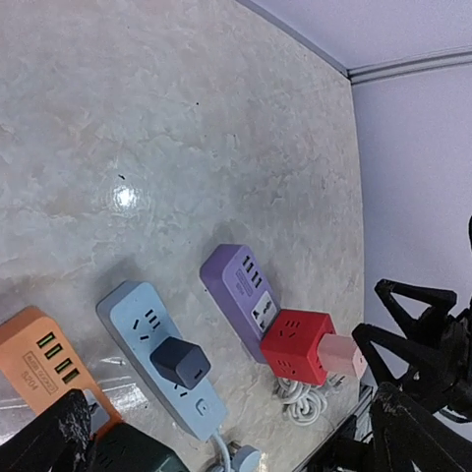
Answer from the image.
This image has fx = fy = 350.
1. To approach the pink plug at <340, 356> from its side facing toward the gripper, should you come in from the right or left, in the camera's view?
Left.
2. If you cut the photo in half but wanted to keep the pink plug at <340, 356>, which half would you throw away, right or left?
Left.
